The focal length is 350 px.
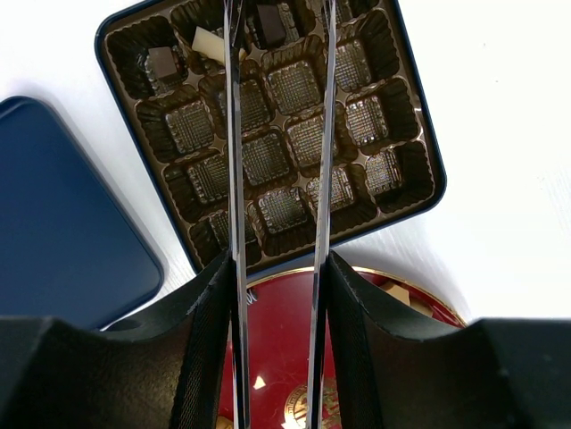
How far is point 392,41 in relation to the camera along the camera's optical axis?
22.1 cm

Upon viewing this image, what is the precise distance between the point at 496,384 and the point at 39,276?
351 millimetres

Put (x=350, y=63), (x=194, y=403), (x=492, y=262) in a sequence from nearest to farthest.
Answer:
(x=194, y=403) → (x=350, y=63) → (x=492, y=262)

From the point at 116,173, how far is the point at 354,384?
261mm

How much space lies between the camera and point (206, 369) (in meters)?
0.08

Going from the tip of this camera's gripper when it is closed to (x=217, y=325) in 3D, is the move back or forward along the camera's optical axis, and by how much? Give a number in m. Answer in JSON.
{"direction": "back", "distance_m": 0.052}

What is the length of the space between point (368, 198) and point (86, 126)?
22.5 cm

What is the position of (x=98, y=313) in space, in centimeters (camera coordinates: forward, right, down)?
(30.4, -16.4, 8.5)

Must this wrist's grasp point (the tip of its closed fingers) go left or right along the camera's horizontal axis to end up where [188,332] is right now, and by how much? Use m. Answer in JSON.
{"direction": "left", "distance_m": 0.017}

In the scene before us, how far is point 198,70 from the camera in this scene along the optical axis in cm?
23.1

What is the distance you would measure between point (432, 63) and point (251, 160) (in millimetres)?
161

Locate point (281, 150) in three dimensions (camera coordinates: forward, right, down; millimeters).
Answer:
(276, -4, -52)

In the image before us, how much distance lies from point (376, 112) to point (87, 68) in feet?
0.73

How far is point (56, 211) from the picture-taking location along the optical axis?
28.5 cm

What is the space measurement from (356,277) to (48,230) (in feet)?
0.93

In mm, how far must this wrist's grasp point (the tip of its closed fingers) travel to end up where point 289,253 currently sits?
95

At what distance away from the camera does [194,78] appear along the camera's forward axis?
0.22 m

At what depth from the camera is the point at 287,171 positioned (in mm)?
278

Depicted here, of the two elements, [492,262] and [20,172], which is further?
[492,262]

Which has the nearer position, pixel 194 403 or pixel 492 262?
pixel 194 403

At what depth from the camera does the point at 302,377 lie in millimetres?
319

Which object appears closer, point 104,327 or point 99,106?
point 99,106

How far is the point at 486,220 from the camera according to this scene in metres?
0.30

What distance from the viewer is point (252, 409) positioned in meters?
0.33

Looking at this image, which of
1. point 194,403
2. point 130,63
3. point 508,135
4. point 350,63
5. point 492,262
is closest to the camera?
point 194,403

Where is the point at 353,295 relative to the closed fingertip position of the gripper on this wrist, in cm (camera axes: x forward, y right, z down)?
(-5.4, 2.2, 0.3)

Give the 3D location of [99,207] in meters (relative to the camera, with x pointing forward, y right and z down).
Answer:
(0.285, -0.153, -0.007)
